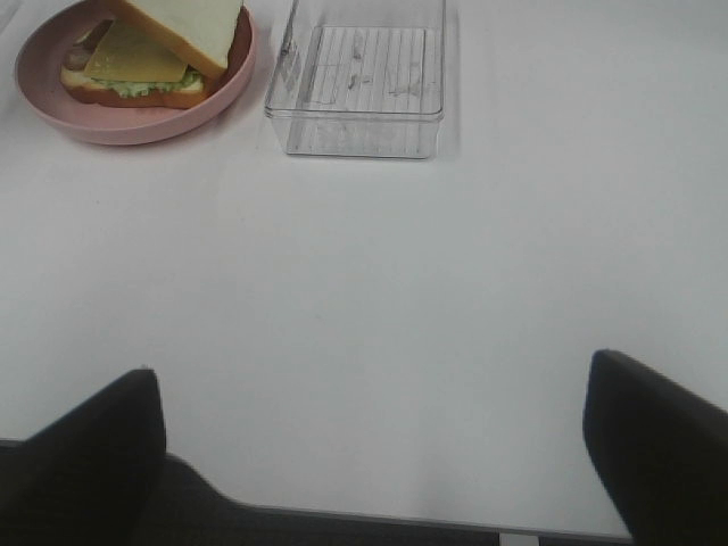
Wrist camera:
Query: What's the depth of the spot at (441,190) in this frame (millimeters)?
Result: 421 mm
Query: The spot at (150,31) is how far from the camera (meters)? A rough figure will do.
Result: 0.44 m
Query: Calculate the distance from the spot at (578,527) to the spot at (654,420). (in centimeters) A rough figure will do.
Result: 24 cm
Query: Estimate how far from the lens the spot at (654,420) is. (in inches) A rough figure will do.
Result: 4 in
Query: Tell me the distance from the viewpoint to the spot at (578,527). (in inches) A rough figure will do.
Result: 12 in
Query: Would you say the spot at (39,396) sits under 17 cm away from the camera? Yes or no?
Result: no
